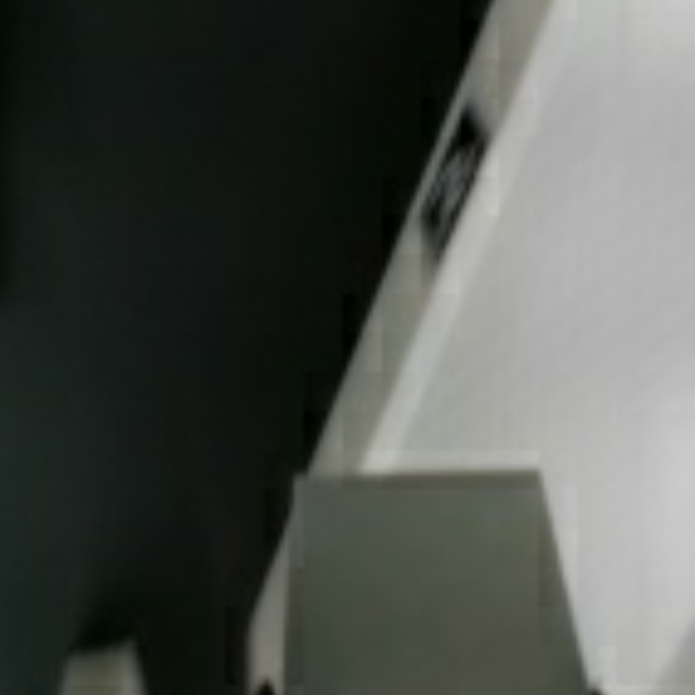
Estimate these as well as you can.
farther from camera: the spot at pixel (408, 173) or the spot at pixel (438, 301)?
The spot at pixel (408, 173)
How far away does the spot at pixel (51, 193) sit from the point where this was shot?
Around 8.6 in
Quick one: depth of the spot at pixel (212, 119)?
Around 8.4 in
